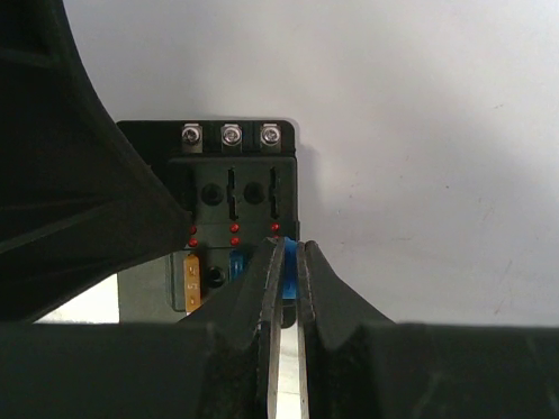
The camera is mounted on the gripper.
Input: Please give distance of the point at 253,25 from the little blue fuse at pixel 290,263. Measure in m.
Output: 0.103 m
Input: Is the little blue fuse at pixel 290,263 in excess of 0.07 m from the lens? Return a boolean.
Output: true
Input: What is the true 3D distance from the point at 342,32 to the point at 107,263, in m?
Output: 0.123 m
Input: From where the camera stands, is the point at 253,25 or the point at 107,263 closer?
Output: the point at 107,263
Input: Pick the farther one: the point at 342,32 or the point at 12,123.
Output: the point at 342,32
